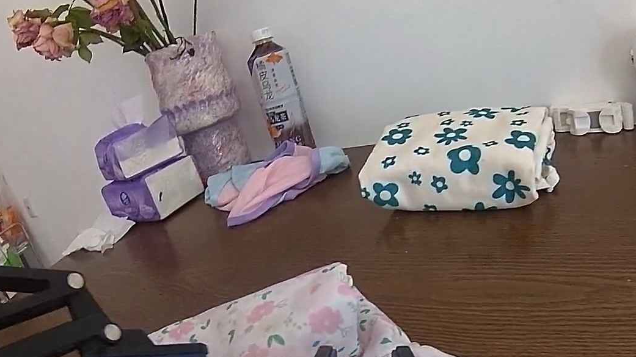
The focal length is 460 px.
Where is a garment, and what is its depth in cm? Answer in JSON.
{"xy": [247, 190], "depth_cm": 53.8}
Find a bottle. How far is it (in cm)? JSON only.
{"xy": [271, 68], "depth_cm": 61.4}
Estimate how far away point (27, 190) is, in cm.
140.3
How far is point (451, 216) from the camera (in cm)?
39.1
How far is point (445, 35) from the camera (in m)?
0.551
